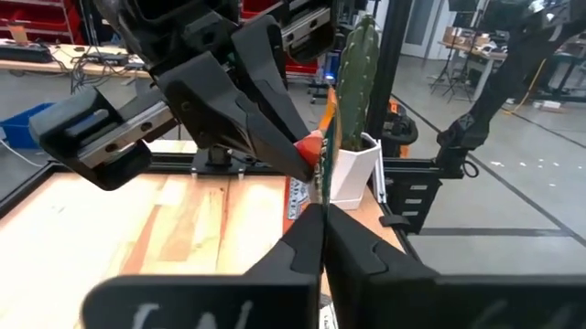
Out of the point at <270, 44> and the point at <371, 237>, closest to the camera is the point at <371, 237>.
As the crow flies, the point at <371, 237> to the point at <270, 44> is 5 inches.
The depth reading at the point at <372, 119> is 26 inches.
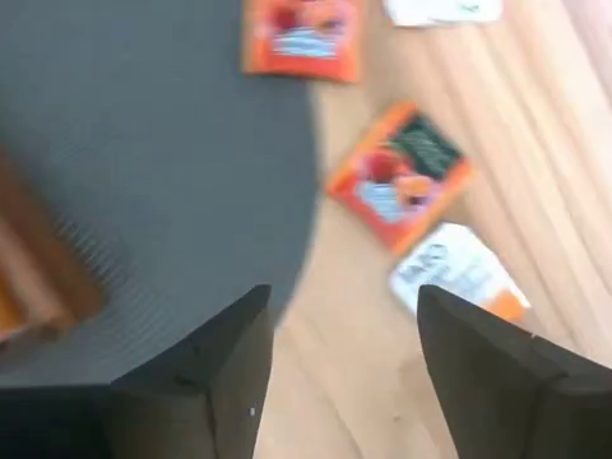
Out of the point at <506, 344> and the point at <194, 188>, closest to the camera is the point at <506, 344>.
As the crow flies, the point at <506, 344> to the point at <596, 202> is 10 inches.
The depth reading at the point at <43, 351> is 10 inches.
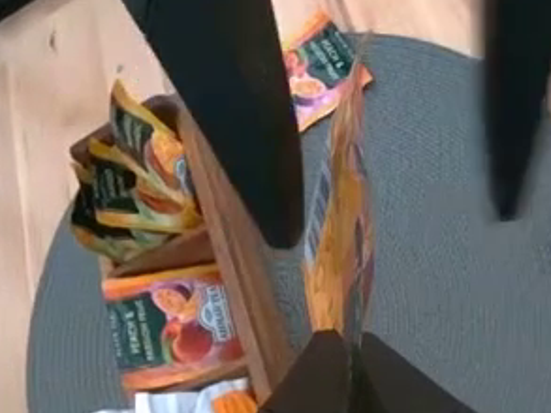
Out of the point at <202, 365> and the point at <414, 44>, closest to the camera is the point at <202, 365>.
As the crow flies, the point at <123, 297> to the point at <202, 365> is 2 inches.
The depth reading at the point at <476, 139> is 13 inches.
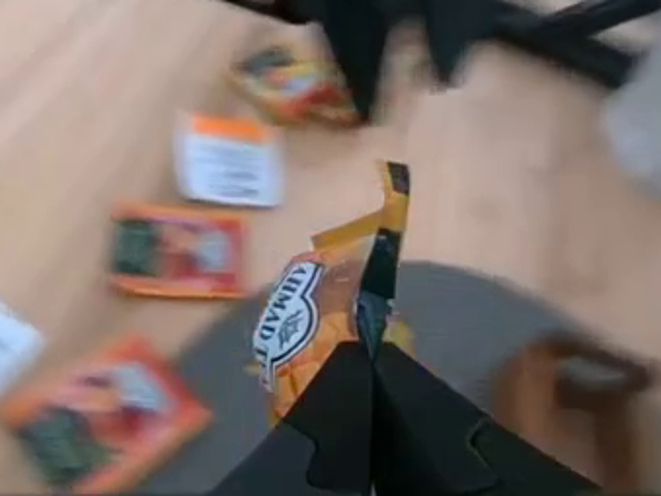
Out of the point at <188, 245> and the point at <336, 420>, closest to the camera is the point at <336, 420>.
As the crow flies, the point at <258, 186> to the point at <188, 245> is 3 inches.
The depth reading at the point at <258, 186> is 17 inches.
